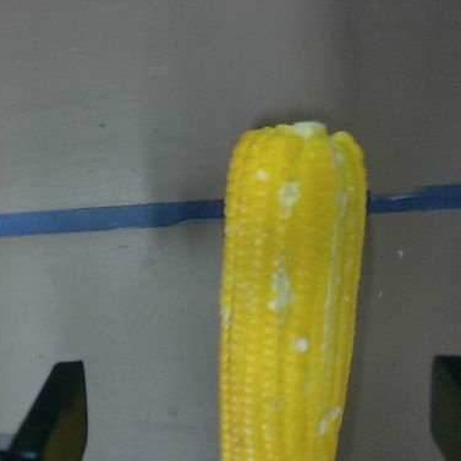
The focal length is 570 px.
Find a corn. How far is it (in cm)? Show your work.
Position in the image: (297, 180)
Edges: (221, 289), (356, 295)
Size in the image = √((356 − 221)² + (295 − 289)²) = 135 px
Real size ≈ 4.8 cm
Distance = focal length × real size ÷ size in the image = 570 × 4.8 ÷ 135 = 20.3 cm
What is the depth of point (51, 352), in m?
0.25
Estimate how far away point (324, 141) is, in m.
0.20
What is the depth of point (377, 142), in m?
0.23
